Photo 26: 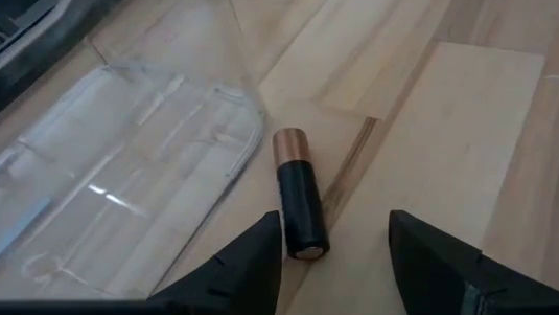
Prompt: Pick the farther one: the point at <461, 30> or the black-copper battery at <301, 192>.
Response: The point at <461, 30>.

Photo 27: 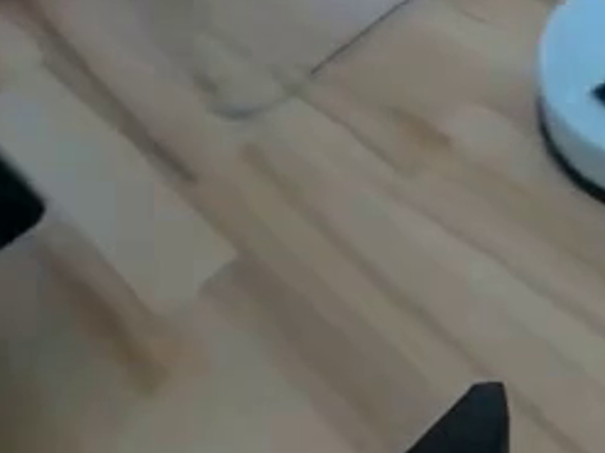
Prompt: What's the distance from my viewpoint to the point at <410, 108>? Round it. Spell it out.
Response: Thirty-six centimetres.

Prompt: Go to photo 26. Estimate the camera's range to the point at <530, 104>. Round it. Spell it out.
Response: Twelve centimetres.

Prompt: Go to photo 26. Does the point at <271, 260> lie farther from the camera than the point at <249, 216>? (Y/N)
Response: N.

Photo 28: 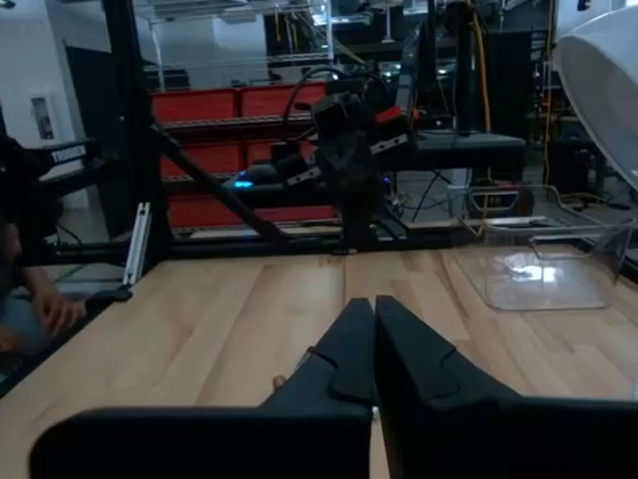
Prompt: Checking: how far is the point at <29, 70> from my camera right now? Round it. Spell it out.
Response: Three hundred sixty-one centimetres.

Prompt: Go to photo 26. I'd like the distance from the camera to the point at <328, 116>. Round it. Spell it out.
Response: Fourteen centimetres.

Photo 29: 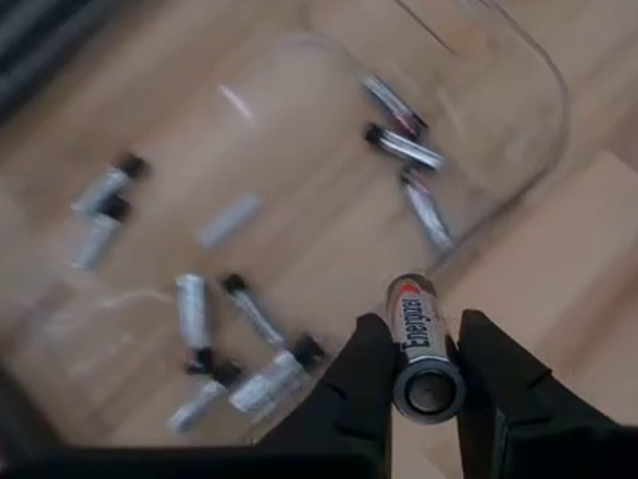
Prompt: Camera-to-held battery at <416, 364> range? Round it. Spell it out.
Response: Eight centimetres.

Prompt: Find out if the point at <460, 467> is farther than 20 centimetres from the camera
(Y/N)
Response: N.

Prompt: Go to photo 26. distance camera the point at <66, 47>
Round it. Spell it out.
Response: Twenty-six centimetres.

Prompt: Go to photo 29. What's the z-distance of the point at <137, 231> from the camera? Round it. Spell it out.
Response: Twenty-eight centimetres.

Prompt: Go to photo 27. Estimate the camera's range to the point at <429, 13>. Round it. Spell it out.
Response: Thirty-nine centimetres.

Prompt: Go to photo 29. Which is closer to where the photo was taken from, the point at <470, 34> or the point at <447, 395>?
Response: The point at <447, 395>.

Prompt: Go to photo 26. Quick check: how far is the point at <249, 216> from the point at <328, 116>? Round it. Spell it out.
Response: Five centimetres.

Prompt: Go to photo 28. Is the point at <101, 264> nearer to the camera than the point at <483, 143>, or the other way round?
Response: The point at <101, 264>.

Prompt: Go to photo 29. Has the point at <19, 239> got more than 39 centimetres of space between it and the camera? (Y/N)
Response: N.

